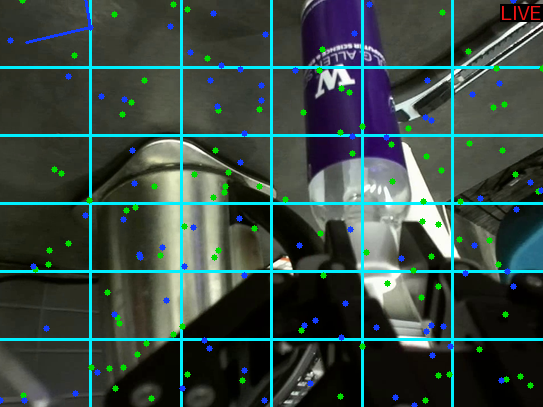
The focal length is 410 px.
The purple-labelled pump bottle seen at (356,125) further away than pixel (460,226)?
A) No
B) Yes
A
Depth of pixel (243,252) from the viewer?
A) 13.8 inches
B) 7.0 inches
A
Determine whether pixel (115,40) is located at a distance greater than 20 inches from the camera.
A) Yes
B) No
B
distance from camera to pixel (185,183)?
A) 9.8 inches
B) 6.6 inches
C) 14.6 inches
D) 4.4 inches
C
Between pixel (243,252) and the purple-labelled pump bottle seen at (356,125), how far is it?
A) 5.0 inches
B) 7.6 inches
B
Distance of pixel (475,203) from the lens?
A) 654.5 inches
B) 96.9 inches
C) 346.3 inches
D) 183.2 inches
B
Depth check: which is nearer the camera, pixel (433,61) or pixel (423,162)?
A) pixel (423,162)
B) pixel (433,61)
B
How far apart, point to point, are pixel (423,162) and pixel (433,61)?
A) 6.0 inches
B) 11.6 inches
A
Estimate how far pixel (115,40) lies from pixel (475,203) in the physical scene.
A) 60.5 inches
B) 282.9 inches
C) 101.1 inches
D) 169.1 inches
C
